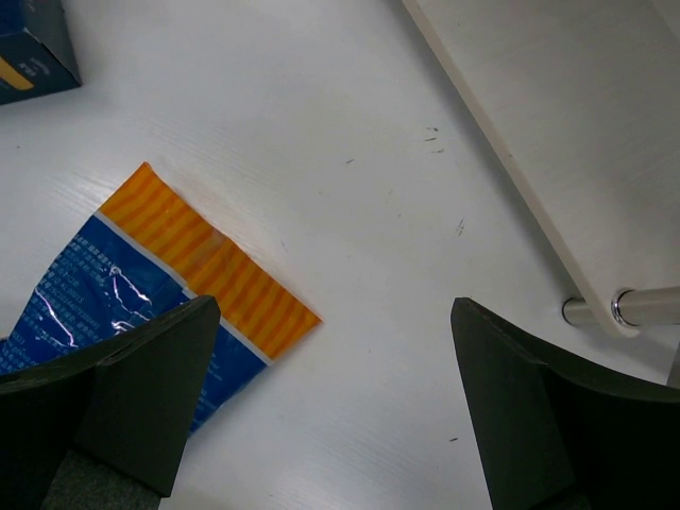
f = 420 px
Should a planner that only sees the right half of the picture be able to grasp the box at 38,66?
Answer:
No.
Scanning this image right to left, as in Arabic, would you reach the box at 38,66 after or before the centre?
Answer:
After.
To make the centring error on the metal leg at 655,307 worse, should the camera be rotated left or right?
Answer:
Left.
